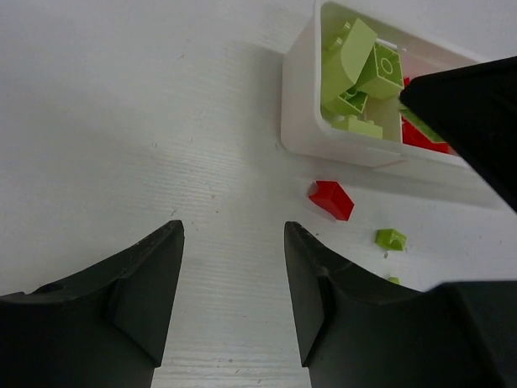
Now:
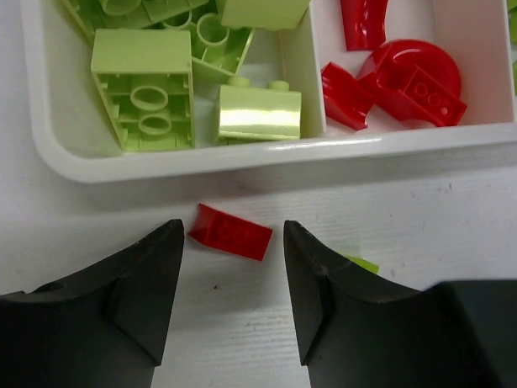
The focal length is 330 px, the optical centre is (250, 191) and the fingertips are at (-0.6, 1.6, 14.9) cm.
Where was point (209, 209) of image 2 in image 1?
[330, 182]
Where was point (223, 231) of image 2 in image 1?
[336, 196]
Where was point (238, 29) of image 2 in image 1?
[360, 91]
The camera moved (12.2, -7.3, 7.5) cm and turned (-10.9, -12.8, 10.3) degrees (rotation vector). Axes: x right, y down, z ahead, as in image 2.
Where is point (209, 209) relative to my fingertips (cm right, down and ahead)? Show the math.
Match in image 1: (330, 182)
Lens distortion: small
Corrected for the turn = (330, 182) rotated by (10.9, 12.8, -10.3) degrees = (408, 91)
Disparity in x = 408 - 209 = 199 px
Pixels from centre = 408 - 250 = 158 px
Depth = (focal length * move right - pixels from centre * move ahead) / disparity = (330 * 12.2 - 158 * 7.5) / 199 = (4026 - 1185) / 199 = 2841 / 199 = 14.3 cm
Right of the camera = (x - centre x) * depth / focal length = (209 - 250) * 14.3 / 330 = -1.8 cm
Down from the camera = (y - centre y) * depth / focal length = (209 - 191) * 14.3 / 330 = 0.8 cm
From the fingertips = (right, down, depth) - fingertips = (-1.8, 0.8, 14.3) - (-0.6, 1.6, 14.9) = (-1.2, -0.8, -0.6) cm
Between the fingers? maybe
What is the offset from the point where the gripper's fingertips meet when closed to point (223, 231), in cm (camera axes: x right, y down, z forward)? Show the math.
Match in image 1: (336, 196)
Lens distortion: small
Corrected for the turn = (336, 196) rotated by (10.9, 12.8, -10.3) degrees = (417, 106)
Disparity in x = 417 - 223 = 194 px
Pixels from centre = 417 - 250 = 167 px
Depth = (focal length * move right - pixels from centre * move ahead) / disparity = (330 * 12.2 - 167 * 7.5) / 194 = (4026 - 1252.5) / 194 = 2773.5 / 194 = 14.3 cm
Right of the camera = (x - centre x) * depth / focal length = (223 - 250) * 14.3 / 330 = -1.2 cm
Down from the camera = (y - centre y) * depth / focal length = (231 - 191) * 14.3 / 330 = 1.7 cm
From the fingertips = (right, down, depth) - fingertips = (-1.2, 1.7, 14.3) - (-0.6, 1.6, 14.9) = (-0.6, 0.1, -0.6) cm
Between the fingers? yes
